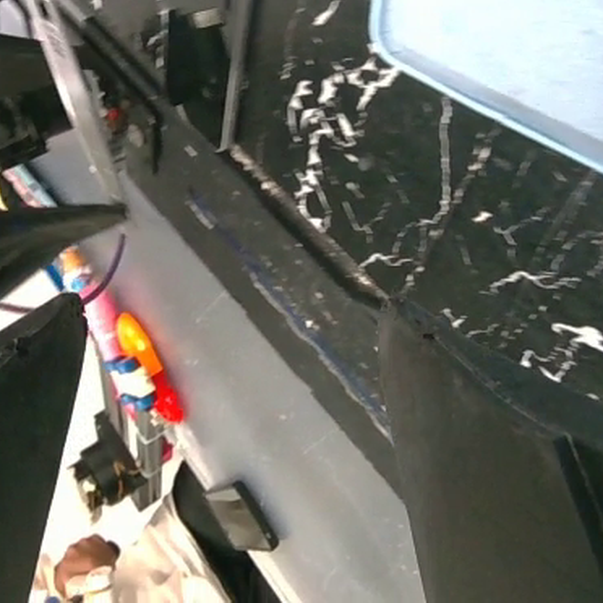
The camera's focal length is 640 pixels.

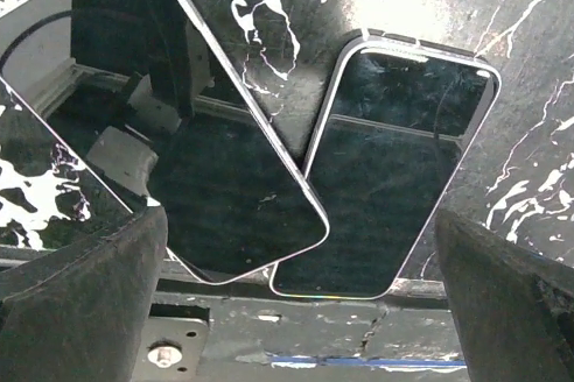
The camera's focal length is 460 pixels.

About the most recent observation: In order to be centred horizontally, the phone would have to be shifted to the left.
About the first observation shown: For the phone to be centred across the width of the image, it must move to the left.
